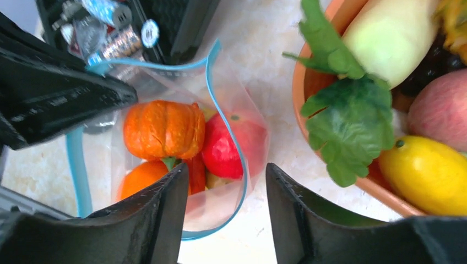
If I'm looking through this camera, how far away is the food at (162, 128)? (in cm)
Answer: 20.1 centimetres.
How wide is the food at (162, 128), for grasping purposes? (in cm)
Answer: 5.0 centimetres.
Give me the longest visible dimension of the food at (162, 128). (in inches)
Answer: 2.8 inches.
